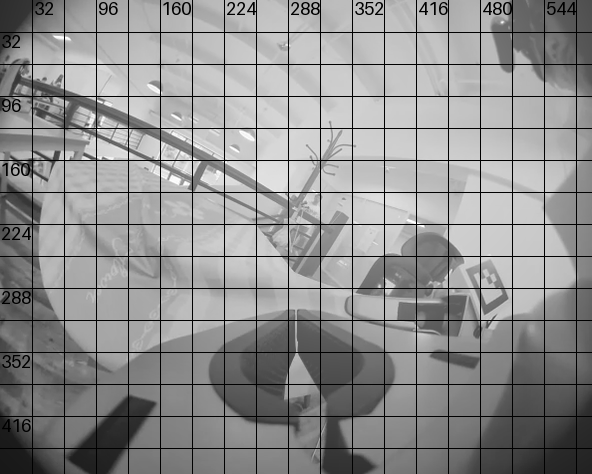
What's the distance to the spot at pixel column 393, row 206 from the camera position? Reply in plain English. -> 11.2 feet, roughly.
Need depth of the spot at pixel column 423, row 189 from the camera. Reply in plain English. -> Approximately 8.6 feet.
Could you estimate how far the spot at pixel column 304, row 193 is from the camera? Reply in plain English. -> 3.8 feet from the camera.
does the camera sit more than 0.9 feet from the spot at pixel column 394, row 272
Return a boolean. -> True
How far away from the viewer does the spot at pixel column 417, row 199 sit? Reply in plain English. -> Maybe 9.2 feet.
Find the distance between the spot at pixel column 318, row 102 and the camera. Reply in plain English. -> The spot at pixel column 318, row 102 sits about 10.0 feet away.
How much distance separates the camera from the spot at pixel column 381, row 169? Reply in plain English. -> Roughly 11.0 feet from the viewpoint.
